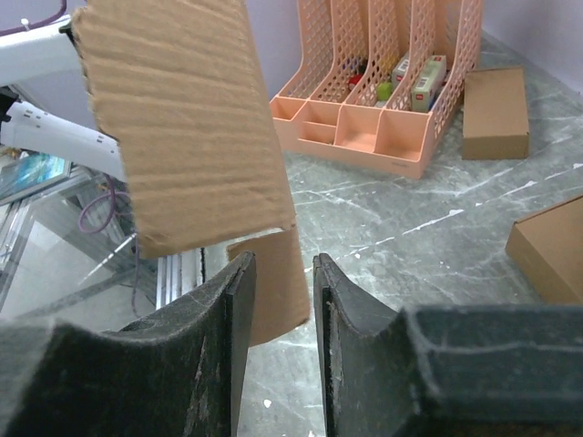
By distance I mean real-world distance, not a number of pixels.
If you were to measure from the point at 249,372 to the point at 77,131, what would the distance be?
0.457m

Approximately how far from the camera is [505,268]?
1.563ft

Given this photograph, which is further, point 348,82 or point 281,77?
point 281,77

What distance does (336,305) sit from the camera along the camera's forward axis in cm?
9.1

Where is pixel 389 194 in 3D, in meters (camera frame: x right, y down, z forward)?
(0.155, -0.037, 0.611)

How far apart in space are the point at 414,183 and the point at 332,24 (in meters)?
0.367

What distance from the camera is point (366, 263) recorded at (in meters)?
0.544

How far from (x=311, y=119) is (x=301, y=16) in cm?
22.1

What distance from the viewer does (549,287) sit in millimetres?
414

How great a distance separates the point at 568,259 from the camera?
1.310 feet

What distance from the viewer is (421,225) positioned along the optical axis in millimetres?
555

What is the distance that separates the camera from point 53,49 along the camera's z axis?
45.8 cm

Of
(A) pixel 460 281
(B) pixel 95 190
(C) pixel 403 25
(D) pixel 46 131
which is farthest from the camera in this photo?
(B) pixel 95 190

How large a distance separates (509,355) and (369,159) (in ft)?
2.047

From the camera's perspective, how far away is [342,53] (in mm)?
757

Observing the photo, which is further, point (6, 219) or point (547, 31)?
point (6, 219)

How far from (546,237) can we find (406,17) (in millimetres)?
523

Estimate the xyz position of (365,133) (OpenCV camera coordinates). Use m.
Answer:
(0.127, -0.156, 0.677)

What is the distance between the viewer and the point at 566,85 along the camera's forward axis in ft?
2.096

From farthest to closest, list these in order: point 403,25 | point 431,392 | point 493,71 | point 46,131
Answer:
point 403,25, point 493,71, point 46,131, point 431,392

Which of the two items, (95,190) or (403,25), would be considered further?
(95,190)

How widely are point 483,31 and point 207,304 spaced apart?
3.155 feet

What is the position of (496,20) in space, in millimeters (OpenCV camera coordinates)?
(430, -424, 768)
